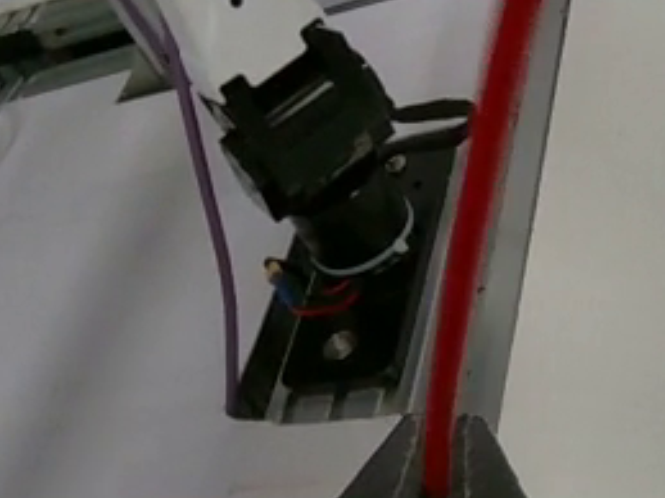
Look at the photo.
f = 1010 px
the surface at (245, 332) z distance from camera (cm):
61.9
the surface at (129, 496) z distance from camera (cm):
56.3
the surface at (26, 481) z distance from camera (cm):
61.6
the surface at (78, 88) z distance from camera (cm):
101.2
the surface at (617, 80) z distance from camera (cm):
62.5
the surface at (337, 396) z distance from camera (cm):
54.0
